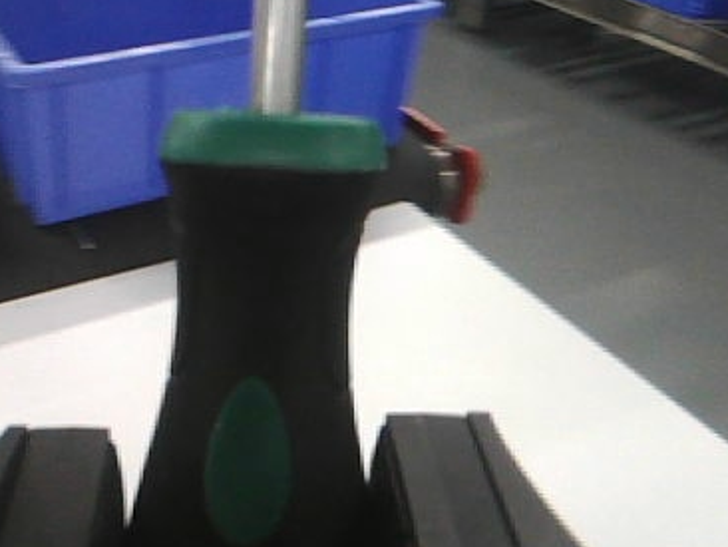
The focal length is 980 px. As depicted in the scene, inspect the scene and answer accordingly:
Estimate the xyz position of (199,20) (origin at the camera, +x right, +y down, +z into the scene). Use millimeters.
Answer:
(-215, -334, 1274)

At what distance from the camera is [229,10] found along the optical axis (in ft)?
4.246

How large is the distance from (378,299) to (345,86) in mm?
250

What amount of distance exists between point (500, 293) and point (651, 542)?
12.22 inches

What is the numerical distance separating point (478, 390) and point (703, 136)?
255.8cm

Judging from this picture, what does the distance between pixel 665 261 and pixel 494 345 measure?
1704 mm

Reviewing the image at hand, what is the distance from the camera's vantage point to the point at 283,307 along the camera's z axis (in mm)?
105

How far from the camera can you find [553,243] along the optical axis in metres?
2.541

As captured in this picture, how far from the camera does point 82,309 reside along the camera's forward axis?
907mm

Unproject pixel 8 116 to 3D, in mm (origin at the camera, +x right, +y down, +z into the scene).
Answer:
(-333, -148, 891)

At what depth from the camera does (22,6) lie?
113.2 cm

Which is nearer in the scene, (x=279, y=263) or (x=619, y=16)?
(x=279, y=263)

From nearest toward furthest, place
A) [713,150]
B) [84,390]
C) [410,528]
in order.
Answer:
[410,528]
[84,390]
[713,150]

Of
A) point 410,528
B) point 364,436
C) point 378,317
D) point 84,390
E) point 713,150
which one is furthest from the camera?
point 713,150

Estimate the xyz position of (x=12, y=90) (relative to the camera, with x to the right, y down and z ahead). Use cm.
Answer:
(-31.9, -16.7, 86.4)

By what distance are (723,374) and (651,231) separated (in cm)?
59.0

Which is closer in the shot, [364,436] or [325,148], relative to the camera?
[325,148]

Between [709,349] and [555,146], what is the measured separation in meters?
0.999

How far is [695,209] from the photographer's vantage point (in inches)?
108.80

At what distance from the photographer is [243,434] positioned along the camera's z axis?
10.3 centimetres

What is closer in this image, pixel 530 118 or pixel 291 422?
pixel 291 422

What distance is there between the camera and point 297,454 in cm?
10.4

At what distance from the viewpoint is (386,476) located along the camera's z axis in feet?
0.338
